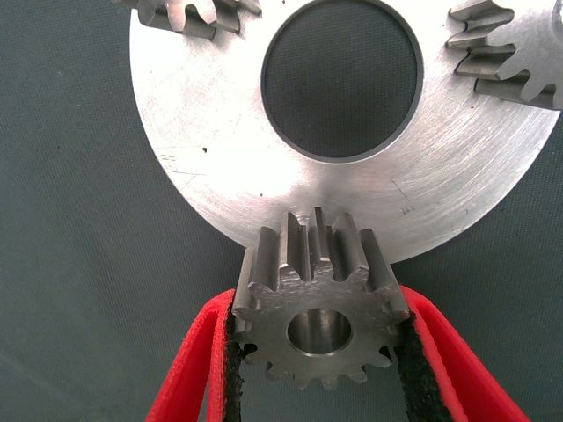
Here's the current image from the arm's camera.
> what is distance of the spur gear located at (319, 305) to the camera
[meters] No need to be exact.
0.08 meters
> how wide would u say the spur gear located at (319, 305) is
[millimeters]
39 millimeters
